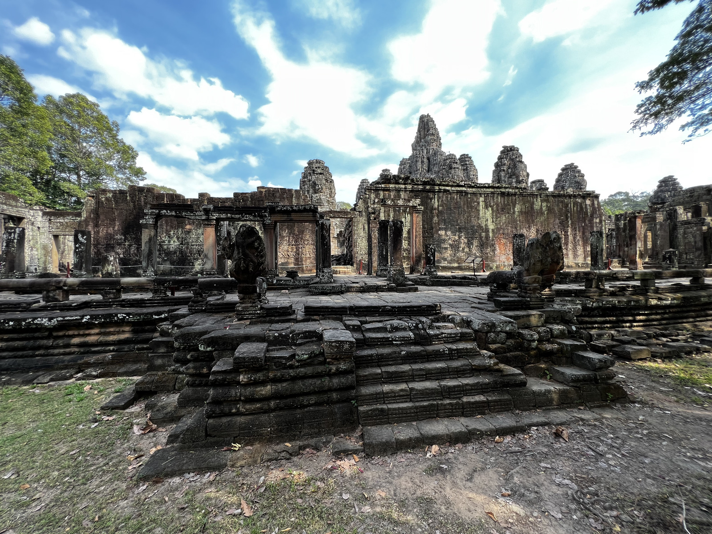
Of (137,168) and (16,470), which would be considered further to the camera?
(137,168)

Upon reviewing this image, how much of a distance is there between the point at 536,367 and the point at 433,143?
30.2m

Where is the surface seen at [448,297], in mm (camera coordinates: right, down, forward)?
(2322, 755, 6453)

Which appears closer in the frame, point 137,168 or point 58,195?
point 58,195

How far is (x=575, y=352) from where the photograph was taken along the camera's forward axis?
384 centimetres

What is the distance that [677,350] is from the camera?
4.97 m

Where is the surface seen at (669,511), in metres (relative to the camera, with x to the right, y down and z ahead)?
(2.27, 1.77, 1.85)

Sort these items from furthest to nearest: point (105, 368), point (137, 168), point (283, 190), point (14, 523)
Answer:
point (137, 168) → point (283, 190) → point (105, 368) → point (14, 523)

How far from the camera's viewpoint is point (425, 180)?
15.2 metres

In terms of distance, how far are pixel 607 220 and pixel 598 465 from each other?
26160mm

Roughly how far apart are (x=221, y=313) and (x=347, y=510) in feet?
12.2

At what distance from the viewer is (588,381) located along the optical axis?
3.42 m

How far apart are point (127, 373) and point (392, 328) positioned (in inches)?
177

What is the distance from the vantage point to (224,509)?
6.43 feet

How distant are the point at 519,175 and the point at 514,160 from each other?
1469 millimetres

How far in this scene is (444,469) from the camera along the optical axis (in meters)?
2.29

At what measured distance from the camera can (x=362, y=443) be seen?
2566 millimetres

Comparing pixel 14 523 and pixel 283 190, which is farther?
pixel 283 190

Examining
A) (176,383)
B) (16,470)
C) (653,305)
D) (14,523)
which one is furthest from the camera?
(653,305)

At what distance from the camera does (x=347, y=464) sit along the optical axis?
2.37 meters

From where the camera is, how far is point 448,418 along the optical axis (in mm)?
2912

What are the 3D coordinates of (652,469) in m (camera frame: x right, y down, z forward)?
(2.62, 1.79, 2.27)

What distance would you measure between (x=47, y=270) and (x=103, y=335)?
56.7ft
